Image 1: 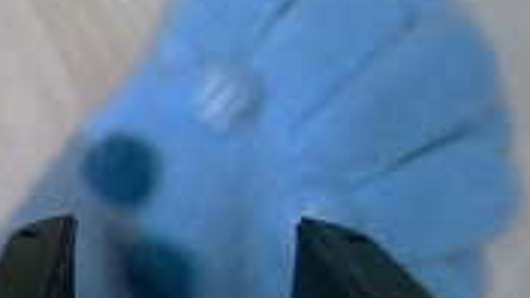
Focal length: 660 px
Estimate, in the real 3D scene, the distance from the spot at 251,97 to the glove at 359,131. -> 1.8cm
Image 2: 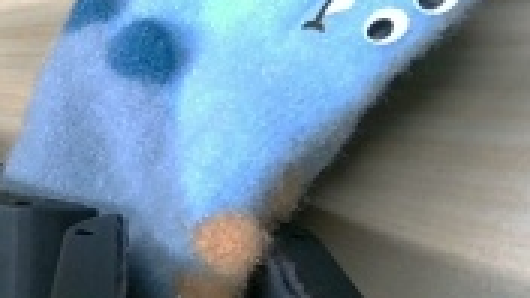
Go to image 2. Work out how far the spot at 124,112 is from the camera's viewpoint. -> 10.1cm
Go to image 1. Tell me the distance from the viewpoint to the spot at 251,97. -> 10.4cm
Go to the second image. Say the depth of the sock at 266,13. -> 9.7cm
